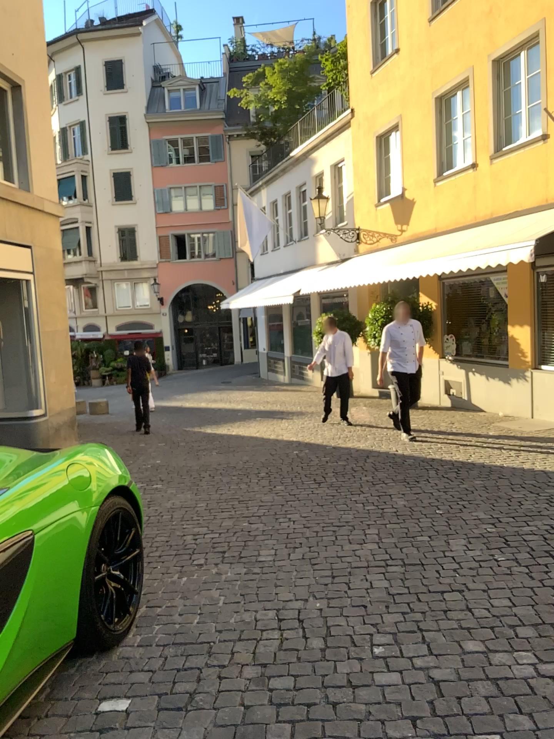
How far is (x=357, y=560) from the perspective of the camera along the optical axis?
372 centimetres

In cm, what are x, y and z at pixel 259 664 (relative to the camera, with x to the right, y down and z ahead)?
(-7, 126, 257)

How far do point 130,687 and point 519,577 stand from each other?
204cm

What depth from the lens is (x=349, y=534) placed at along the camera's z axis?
4.22m

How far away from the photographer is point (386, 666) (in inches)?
96.8

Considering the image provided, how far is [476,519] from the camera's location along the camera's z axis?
166 inches

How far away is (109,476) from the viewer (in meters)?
2.71

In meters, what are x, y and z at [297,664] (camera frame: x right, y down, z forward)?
(0.09, 1.25, 2.54)

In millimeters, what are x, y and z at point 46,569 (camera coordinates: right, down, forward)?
(-873, 788, 2336)

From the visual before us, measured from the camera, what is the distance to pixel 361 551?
386cm

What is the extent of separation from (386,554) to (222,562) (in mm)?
1021

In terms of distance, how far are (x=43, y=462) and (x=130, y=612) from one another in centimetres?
92

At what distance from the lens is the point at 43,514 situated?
2.35 meters

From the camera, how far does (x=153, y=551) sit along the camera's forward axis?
163 inches

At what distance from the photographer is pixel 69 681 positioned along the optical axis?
8.40 feet
